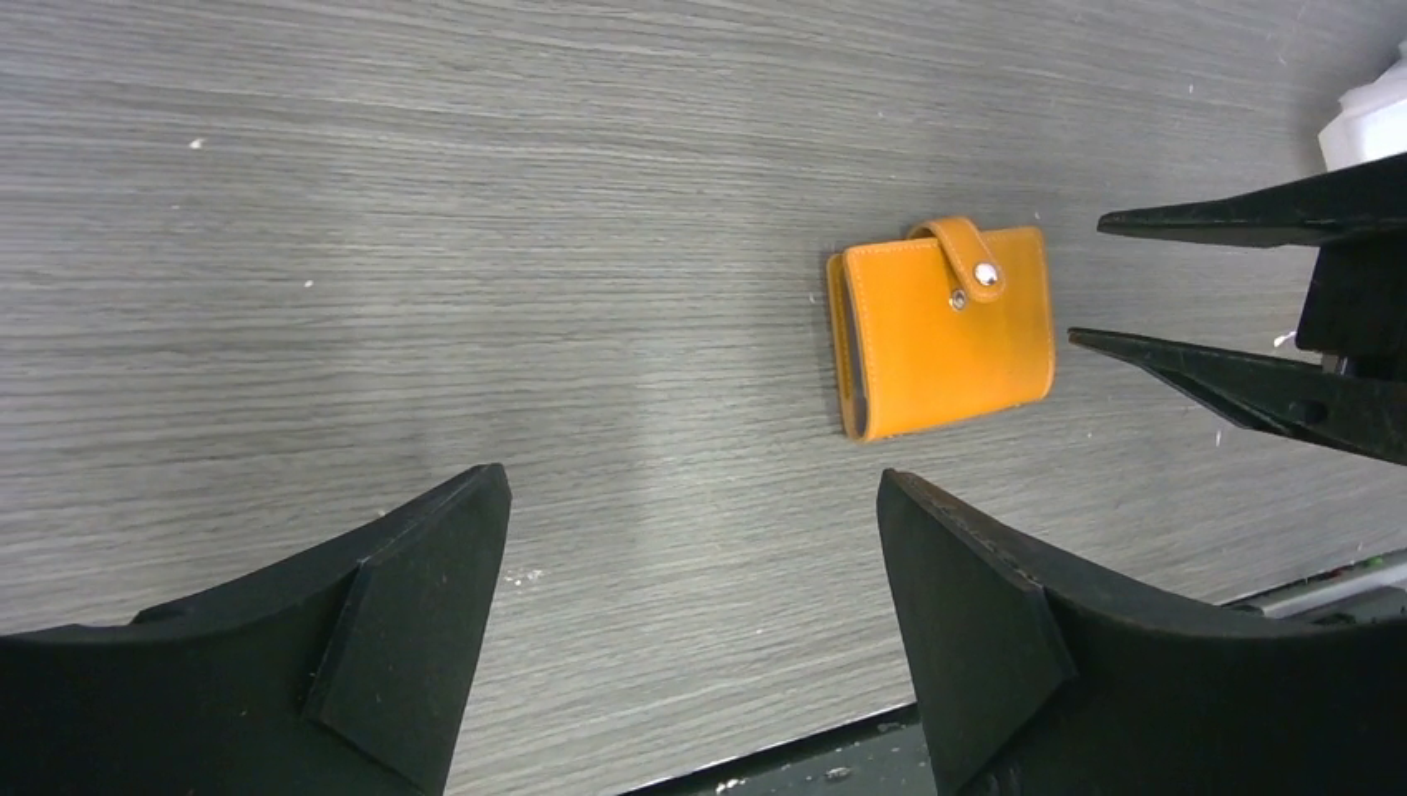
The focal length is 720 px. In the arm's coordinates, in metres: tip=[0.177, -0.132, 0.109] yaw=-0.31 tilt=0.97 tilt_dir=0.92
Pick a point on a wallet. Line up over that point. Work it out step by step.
Wallet: at (939, 294)
Where the gripper would land: (560, 458)
Gap right in the image ≈ 0.147 m
Gap up in the image ≈ 0.063 m
Image right, in the arm's axes = (cos(yaw), sin(yaw)) = (cos(-0.31), sin(-0.31)) = (0.952, -0.305)
Image up, in the arm's axes = (-sin(yaw), cos(yaw)) = (0.305, 0.952)
Move = gap right · image right + gap up · image up = 0.147 · (0.952, -0.305) + 0.063 · (0.305, 0.952) = (0.159, 0.015) m
Goal = tip + move = (0.177, -0.132) + (0.159, 0.015) = (0.336, -0.117) m
Length of the move = √(0.159² + 0.015²) = 0.160 m
Lined up already (within 0.02 m)? 0.160 ≥ 0.02, so no
